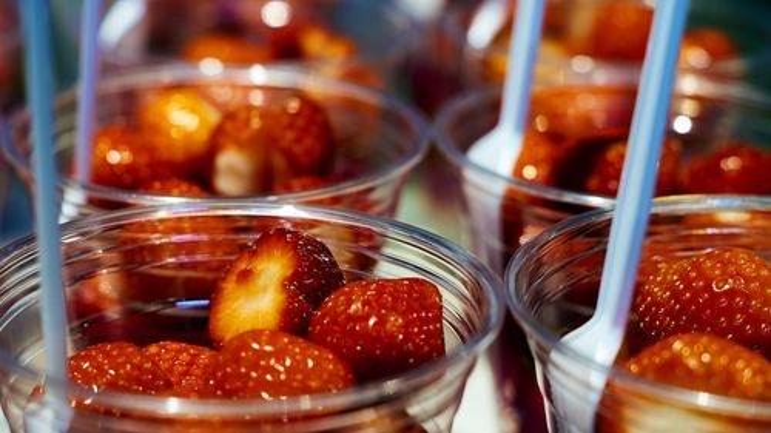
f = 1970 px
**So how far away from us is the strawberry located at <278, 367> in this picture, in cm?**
Roughly 35.9cm from the viewpoint.

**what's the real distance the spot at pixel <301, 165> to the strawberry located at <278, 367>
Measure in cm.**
Roughly 13.9cm in a straight line.

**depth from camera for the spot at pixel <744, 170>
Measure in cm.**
Maybe 48.1cm.

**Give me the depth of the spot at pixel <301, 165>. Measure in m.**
I'd estimate 0.492m.

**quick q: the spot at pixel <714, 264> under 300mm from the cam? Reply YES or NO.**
NO

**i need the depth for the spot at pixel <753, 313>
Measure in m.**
Its depth is about 0.395m.

